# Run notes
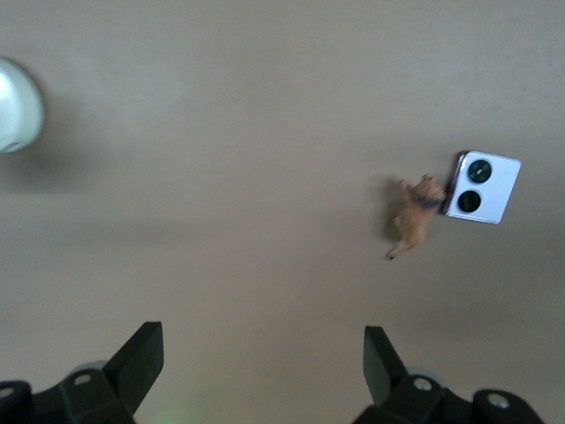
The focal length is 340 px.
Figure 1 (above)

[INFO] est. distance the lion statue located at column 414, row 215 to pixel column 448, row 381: 12 inches.
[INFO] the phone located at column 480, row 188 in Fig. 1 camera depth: 17 inches.
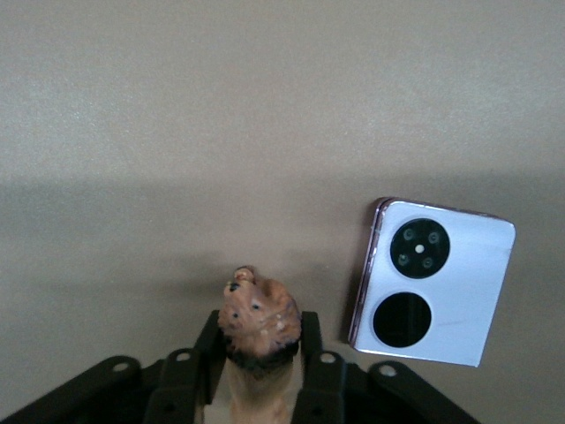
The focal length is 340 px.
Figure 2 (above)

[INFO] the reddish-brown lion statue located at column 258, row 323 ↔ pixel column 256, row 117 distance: 4 inches.
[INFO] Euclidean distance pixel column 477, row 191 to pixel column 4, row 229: 10 inches.
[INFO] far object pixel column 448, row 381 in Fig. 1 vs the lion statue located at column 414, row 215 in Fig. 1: Pixel column 448, row 381 in Fig. 1.
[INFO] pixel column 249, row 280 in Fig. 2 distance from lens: 5 inches.
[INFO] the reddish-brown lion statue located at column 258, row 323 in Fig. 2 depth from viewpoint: 5 inches.
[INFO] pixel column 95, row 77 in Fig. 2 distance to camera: 7 inches.
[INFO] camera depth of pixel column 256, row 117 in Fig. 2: 7 inches.
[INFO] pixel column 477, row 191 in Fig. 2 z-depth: 7 inches.
